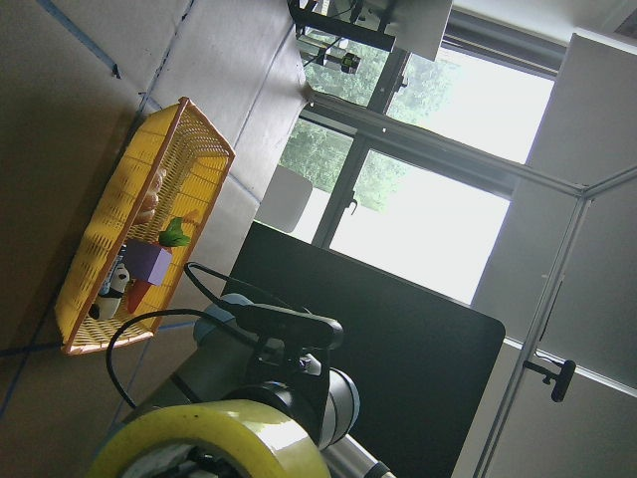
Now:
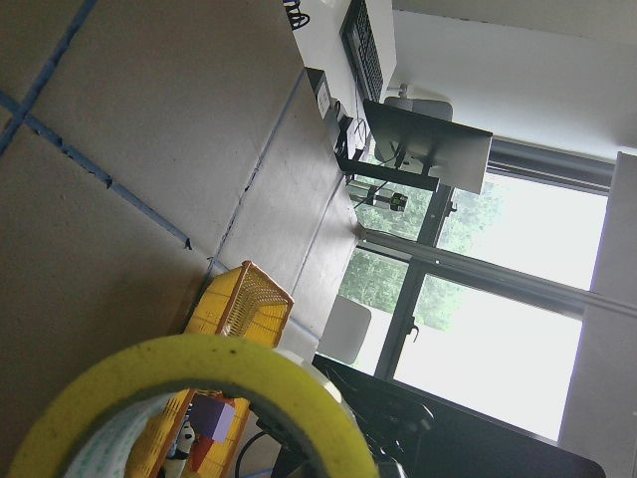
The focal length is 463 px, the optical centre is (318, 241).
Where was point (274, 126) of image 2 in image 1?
out of view
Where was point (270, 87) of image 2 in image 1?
out of view
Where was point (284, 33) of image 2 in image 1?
out of view
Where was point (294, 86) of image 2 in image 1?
out of view
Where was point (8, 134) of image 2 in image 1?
out of view
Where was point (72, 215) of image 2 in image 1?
out of view
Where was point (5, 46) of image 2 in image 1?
out of view
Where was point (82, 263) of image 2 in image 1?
out of view
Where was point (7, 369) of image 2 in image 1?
out of view
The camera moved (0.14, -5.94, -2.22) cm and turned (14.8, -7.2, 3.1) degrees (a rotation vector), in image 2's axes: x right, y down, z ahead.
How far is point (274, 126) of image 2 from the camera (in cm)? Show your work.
Match in image 1: out of view, so can't triangulate
Depth ≈ 74.3 cm
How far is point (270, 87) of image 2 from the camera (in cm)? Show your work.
Match in image 1: out of view, so can't triangulate
Depth ≈ 71.2 cm
